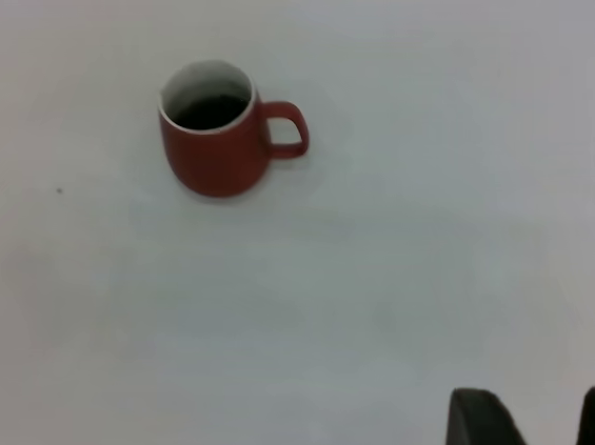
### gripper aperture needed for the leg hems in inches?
Not in view.

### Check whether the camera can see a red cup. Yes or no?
Yes.

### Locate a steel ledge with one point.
Steel ledge not visible.

